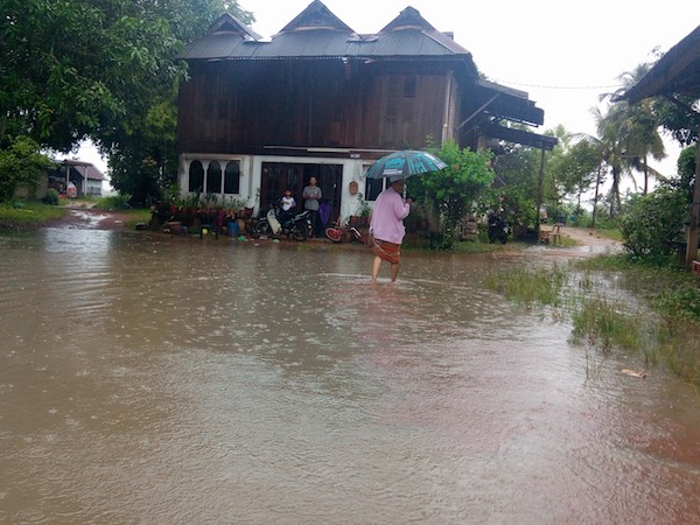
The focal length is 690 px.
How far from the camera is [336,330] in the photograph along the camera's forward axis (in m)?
7.02

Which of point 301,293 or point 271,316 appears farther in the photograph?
point 301,293

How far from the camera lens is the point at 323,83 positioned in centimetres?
2174

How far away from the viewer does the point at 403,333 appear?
7045mm

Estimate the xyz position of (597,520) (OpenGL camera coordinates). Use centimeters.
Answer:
(109, -114, -312)

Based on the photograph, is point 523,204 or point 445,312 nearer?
point 445,312

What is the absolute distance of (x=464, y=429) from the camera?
165 inches

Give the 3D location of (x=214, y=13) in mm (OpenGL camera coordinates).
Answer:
(-4580, 8391, -23167)

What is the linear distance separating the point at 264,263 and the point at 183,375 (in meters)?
8.57

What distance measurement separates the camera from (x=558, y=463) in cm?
374

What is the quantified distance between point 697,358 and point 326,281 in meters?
5.89

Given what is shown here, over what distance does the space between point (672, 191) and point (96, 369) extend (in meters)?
15.0

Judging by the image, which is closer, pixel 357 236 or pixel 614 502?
pixel 614 502

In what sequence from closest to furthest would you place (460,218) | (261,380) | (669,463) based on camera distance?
1. (669,463)
2. (261,380)
3. (460,218)

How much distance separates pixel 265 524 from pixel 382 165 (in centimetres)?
959

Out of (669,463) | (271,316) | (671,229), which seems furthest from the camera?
(671,229)

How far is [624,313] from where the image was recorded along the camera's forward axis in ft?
28.3

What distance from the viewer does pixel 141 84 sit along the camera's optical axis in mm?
16879

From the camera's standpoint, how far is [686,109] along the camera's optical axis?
13613 mm

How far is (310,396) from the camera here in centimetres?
472

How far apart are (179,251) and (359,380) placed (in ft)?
35.1

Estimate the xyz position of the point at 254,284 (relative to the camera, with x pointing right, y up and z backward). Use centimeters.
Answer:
(-142, -32, -1028)

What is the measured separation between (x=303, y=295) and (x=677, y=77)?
6870mm
